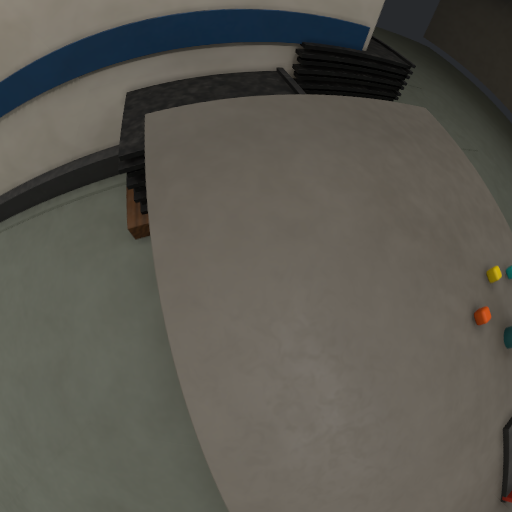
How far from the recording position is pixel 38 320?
1021 millimetres

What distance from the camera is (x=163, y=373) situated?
1.027m

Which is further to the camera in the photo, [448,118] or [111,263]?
[448,118]

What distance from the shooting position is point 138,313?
1.126m

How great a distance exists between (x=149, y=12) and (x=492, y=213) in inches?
62.25

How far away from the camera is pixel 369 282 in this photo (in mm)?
379

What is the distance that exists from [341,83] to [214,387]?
1.804 metres

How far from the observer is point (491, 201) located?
0.527 m

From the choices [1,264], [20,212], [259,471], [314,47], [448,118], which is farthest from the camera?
[448,118]

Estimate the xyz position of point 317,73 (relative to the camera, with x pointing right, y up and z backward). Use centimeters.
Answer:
(37.1, 110.2, -117.0)

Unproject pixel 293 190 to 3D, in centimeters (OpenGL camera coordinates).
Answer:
(6.8, 12.0, -43.6)

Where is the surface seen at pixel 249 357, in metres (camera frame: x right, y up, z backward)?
(-0.009, -0.140, -0.320)

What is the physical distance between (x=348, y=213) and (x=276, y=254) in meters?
0.164

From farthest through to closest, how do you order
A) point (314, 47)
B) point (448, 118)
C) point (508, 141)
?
point (508, 141), point (448, 118), point (314, 47)

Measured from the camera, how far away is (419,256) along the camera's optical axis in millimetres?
409

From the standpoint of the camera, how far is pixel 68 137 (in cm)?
109.0

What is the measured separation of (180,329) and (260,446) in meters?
0.203

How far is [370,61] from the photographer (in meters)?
1.137

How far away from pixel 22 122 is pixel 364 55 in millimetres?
2116

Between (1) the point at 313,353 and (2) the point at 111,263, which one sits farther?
(2) the point at 111,263

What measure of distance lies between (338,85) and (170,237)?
158.5cm

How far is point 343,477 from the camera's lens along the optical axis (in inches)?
9.87

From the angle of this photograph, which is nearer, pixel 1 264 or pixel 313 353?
pixel 313 353
